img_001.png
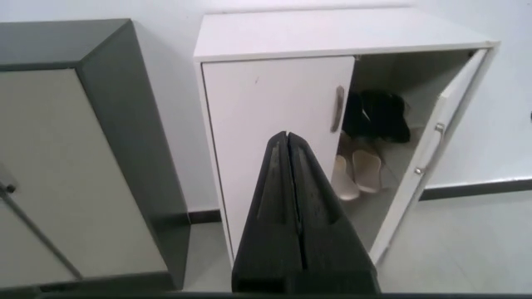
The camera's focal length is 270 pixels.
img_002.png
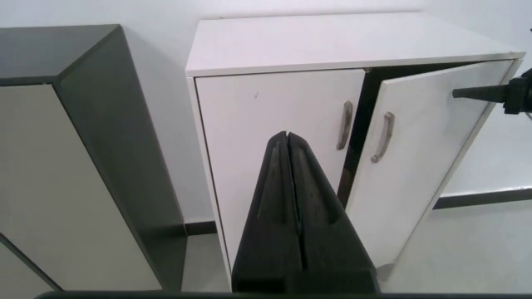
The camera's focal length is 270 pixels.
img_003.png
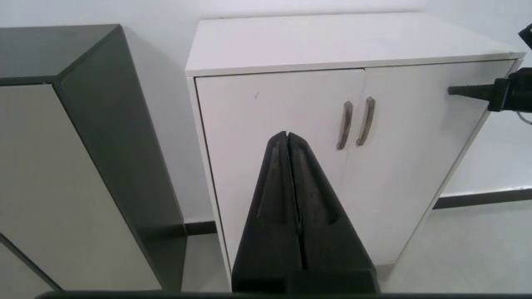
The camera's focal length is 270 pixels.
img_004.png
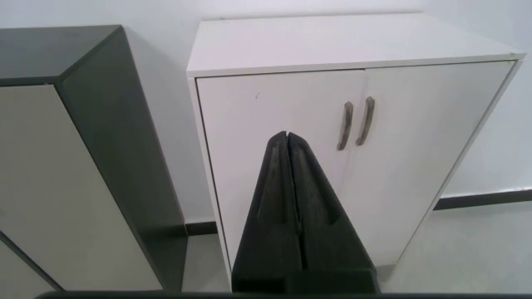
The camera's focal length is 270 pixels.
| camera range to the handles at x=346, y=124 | 16.1 in |
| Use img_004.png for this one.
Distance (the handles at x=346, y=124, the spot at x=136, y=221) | 17.2 in |
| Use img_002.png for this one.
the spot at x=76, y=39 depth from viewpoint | 17.8 in |
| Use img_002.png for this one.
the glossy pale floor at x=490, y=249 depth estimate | 37.1 in |
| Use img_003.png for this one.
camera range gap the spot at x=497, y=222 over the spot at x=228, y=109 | 25.1 in |
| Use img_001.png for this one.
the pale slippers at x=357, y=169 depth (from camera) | 29.7 in |
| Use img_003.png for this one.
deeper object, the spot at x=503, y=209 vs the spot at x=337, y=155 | the spot at x=503, y=209 |
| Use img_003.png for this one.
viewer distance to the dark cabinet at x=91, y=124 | 16.2 in |
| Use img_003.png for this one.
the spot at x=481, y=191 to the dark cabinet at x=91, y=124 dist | 51.7 in |
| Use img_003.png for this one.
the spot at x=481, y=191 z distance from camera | 42.3 in |
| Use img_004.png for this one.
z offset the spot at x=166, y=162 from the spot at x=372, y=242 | 3.9 in |
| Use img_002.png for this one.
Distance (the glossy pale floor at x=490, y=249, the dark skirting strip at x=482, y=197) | 8.5 in |
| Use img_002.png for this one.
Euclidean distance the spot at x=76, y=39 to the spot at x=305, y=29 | 15.1 in |
